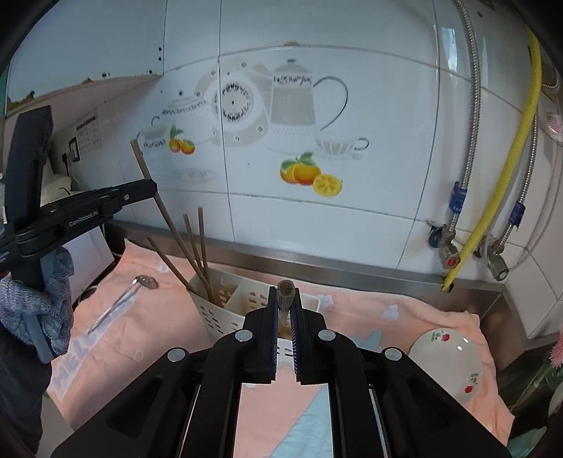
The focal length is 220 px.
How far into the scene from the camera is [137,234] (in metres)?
0.51

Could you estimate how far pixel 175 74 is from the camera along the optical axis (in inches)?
10.42

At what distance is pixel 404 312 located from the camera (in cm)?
37.2

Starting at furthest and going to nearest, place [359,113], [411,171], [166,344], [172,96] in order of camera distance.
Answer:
[166,344] → [172,96] → [411,171] → [359,113]

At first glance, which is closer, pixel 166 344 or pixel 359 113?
pixel 359 113

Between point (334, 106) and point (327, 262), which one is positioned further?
point (327, 262)

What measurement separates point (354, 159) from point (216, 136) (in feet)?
0.73

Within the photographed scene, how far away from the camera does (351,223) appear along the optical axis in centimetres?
34.8

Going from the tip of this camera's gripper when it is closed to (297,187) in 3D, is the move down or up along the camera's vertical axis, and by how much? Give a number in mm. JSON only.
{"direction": "up", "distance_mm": 120}

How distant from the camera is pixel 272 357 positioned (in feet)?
0.24

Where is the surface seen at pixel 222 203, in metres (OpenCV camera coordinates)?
(-0.111, -0.070, 0.397)

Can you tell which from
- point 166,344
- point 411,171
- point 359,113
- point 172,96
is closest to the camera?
point 359,113

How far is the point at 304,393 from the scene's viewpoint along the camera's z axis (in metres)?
0.29

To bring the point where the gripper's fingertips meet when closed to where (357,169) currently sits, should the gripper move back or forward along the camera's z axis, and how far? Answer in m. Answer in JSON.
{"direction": "forward", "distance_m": 0.166}

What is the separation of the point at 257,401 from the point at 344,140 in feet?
1.39

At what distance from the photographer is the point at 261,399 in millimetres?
283

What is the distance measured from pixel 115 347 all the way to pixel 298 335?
46.9 centimetres

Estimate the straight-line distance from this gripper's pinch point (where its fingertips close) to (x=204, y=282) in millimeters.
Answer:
241

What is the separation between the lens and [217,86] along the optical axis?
0.27m

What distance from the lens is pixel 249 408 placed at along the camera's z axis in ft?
0.88

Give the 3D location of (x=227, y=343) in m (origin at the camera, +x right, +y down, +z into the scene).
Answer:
(-0.020, 0.039, 0.074)

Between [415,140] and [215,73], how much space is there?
0.32 metres

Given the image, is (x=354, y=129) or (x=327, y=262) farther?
(x=327, y=262)

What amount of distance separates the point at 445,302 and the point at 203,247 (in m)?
0.48

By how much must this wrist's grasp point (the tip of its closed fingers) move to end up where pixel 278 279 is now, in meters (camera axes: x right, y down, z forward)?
(-0.005, 0.041, 0.293)

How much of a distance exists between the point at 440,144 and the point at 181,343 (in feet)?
1.84

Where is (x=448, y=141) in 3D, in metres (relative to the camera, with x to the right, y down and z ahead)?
(0.243, -0.143, 0.221)
